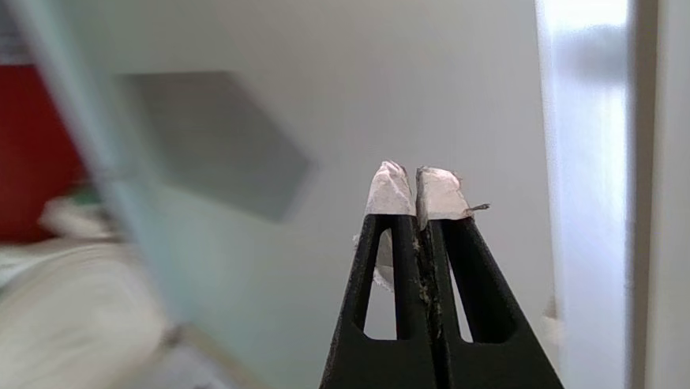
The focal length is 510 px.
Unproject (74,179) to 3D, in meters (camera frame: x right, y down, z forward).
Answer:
(-0.368, -0.021, 0.714)

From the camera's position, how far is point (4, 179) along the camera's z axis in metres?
0.66

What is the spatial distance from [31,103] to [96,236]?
0.626 ft

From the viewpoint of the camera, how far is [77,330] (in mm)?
630

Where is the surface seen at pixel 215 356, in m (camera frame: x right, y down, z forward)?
(-0.159, 0.200, 0.638)

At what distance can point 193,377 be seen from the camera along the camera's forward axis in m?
0.71

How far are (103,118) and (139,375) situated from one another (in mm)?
336

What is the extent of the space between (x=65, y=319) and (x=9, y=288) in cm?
7.0

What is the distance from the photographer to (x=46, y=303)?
0.60m

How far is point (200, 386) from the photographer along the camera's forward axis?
28.67 inches

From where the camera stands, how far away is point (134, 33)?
485mm

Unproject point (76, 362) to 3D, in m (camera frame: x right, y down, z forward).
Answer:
(-0.326, 0.204, 0.632)

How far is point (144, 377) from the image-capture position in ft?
2.19

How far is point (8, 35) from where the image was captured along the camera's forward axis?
578mm

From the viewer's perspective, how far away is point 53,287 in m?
0.61
